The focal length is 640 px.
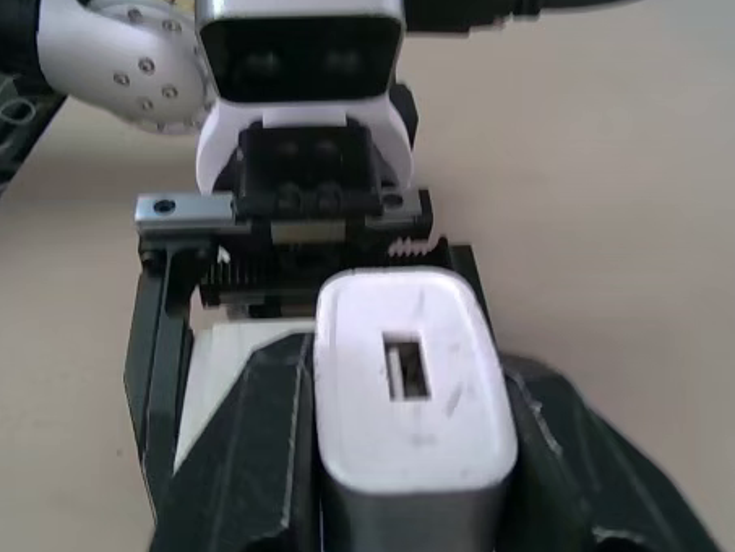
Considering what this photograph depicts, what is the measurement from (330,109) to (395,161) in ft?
0.081

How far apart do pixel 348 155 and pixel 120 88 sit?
4.90 inches

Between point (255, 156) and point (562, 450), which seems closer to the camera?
point (562, 450)

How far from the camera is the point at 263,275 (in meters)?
0.165

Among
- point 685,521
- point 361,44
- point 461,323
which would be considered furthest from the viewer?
point 361,44

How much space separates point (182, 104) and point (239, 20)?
0.131 meters

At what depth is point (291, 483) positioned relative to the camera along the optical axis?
60 millimetres

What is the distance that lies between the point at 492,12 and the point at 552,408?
0.351 ft

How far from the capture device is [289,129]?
0.549 feet

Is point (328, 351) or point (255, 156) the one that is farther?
point (255, 156)

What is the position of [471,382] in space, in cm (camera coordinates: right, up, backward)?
(1.2, -1.3, -7.7)

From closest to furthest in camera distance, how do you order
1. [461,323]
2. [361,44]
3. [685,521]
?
[685,521] → [461,323] → [361,44]

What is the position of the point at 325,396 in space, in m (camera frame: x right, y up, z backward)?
(-0.005, -0.014, -0.075)

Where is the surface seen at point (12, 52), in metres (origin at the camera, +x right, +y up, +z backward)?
(-0.133, 0.084, -0.236)

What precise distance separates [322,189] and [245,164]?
2.1 centimetres

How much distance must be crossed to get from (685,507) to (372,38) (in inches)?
4.14

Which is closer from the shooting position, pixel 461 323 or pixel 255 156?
pixel 461 323

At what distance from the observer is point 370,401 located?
0.245 ft

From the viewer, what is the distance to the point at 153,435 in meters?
0.127

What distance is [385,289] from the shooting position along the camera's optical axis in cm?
9.2

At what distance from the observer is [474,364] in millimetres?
79

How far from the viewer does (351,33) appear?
0.131m

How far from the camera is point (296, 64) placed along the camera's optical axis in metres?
0.144
